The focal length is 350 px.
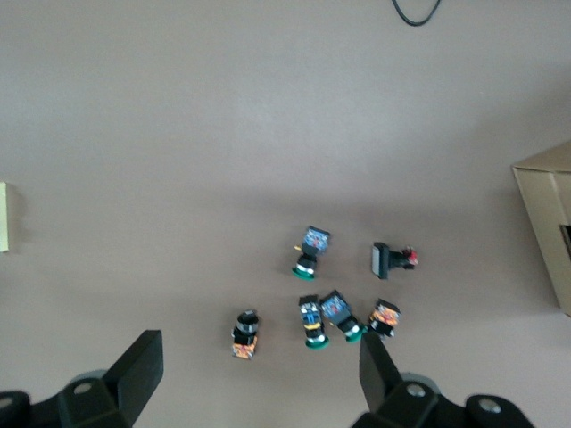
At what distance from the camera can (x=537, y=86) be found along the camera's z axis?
1.563 feet

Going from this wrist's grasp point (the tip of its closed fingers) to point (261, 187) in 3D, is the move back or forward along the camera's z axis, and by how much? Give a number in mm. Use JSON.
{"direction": "forward", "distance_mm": 373}

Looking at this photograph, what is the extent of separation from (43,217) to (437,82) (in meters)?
0.66

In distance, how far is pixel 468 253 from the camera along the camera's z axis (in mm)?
525

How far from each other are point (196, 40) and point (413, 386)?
538 mm

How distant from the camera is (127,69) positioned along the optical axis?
52.4 cm

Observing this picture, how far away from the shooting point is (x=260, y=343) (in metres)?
0.58

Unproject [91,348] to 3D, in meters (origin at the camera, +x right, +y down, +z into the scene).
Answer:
(-0.353, 0.239, 0.615)

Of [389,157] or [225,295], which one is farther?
[225,295]

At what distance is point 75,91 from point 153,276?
0.32m

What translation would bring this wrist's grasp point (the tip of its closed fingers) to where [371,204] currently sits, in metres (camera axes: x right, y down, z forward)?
(0.138, -0.076, 0.362)

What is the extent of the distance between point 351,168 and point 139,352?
1.432 feet

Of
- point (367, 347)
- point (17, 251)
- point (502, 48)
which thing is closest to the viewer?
point (367, 347)

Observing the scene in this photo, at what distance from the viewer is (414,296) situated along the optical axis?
1.786 ft

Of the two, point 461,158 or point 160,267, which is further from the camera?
point 160,267

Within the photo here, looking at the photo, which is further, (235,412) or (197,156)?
(235,412)

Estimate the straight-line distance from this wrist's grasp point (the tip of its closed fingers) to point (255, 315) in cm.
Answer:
41.9

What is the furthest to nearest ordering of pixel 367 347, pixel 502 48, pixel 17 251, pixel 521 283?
1. pixel 17 251
2. pixel 521 283
3. pixel 502 48
4. pixel 367 347

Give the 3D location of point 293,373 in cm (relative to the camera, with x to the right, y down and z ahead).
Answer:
(0.9, 27.0, 58.7)

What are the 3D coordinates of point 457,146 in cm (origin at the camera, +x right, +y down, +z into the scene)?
(24.7, -10.0, 50.0)

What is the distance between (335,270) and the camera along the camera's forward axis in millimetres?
549

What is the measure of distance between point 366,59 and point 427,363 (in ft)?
1.59

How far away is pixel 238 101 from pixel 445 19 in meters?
0.31

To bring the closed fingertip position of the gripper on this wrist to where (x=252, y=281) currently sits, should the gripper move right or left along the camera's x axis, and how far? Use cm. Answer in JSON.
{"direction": "left", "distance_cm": 4.8}

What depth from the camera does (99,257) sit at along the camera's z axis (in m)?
0.58

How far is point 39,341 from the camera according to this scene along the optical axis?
623 mm

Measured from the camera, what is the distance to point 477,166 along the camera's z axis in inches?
19.77
